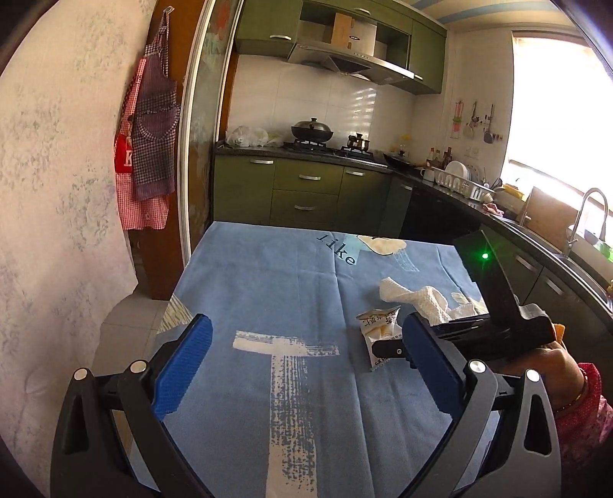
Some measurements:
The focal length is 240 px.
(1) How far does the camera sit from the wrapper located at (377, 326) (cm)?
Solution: 26.3 cm
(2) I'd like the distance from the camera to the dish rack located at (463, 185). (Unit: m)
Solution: 1.195 m
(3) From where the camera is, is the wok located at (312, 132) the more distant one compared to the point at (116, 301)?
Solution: yes
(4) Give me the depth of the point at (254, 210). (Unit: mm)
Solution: 1552 mm
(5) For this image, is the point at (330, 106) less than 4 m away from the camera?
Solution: yes
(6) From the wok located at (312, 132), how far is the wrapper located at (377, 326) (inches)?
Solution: 61.3 in
